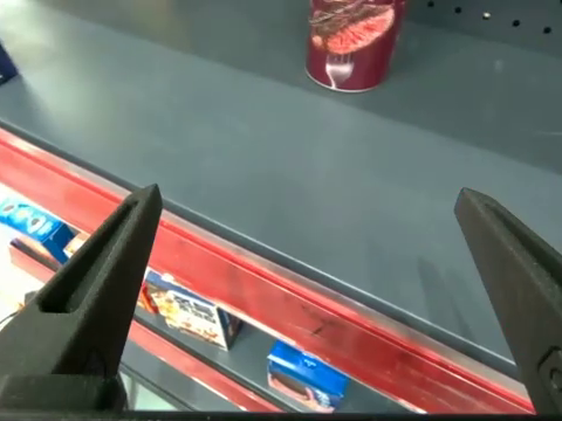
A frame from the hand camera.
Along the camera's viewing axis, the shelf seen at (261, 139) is 27.9 cm out.
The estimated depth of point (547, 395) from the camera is 8.0 cm.
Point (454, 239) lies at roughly 23.8 cm from the camera.
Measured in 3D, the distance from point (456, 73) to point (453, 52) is 3.4 cm.
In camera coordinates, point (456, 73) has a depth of 34.4 cm.
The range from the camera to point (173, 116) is 28.8 cm.
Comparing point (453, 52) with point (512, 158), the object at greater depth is point (453, 52).
